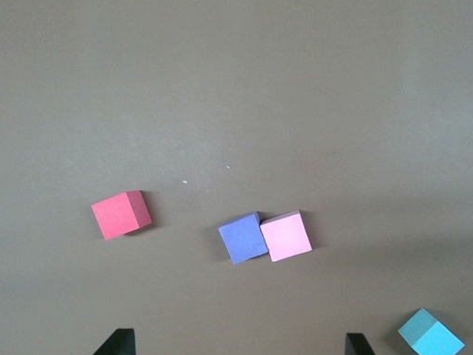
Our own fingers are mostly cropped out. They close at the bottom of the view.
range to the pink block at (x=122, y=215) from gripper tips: 44 centimetres
